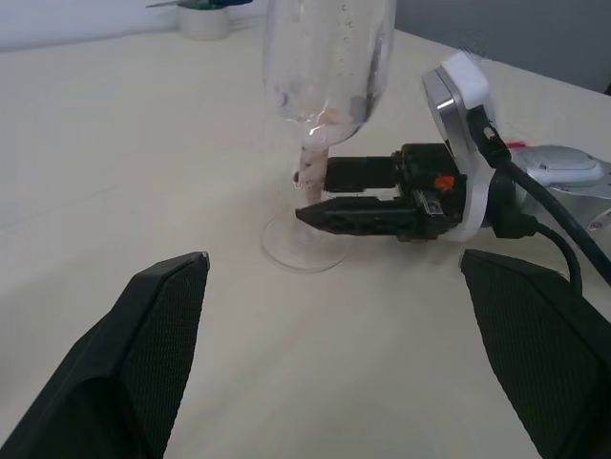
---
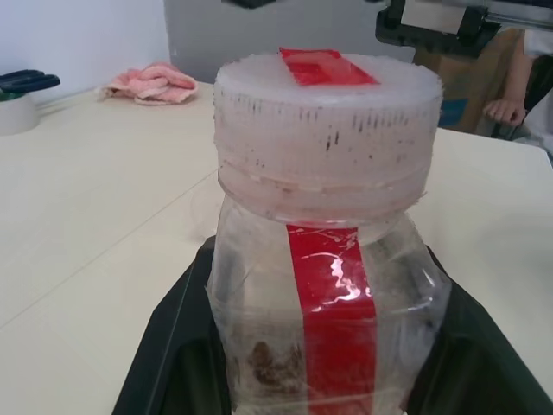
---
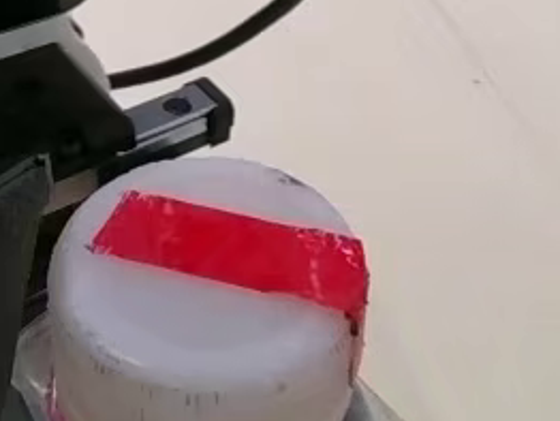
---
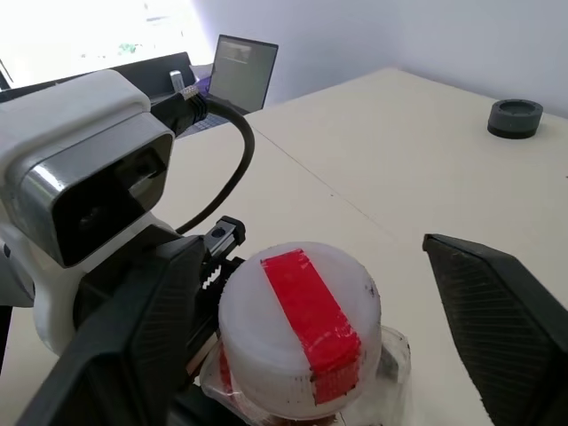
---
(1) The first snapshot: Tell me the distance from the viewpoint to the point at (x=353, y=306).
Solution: Close to 245 mm.
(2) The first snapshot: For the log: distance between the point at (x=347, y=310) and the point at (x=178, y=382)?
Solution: About 173 mm apart.
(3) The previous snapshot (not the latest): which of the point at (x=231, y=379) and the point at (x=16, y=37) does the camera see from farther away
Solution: I think the point at (x=16, y=37).
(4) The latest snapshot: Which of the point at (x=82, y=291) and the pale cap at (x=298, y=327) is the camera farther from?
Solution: The point at (x=82, y=291) is further away.
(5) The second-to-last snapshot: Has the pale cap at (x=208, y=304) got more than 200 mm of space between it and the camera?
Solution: nope
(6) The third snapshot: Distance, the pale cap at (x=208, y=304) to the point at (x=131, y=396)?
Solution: It's about 13 mm.
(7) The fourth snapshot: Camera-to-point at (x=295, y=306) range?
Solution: 78 mm, roughly.
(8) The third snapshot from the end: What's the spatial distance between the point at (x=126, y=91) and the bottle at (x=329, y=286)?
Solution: About 737 mm.
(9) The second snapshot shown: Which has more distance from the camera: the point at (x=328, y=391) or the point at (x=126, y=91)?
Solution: The farther one is the point at (x=126, y=91).
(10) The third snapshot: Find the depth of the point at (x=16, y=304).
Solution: It's roughly 95 mm from the lens.
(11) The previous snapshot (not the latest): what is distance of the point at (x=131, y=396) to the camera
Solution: Somewhere near 94 mm.
